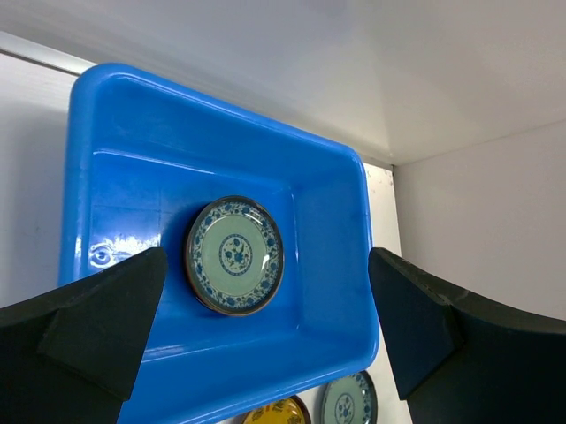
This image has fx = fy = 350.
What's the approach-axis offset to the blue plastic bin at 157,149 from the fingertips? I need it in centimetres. about 24.1 cm
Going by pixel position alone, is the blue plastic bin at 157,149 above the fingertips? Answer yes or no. yes
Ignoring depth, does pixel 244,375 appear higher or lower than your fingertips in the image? lower
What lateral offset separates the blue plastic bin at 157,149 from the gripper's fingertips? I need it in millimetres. 145 mm left
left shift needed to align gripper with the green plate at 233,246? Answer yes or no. yes
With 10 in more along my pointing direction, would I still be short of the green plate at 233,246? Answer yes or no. no
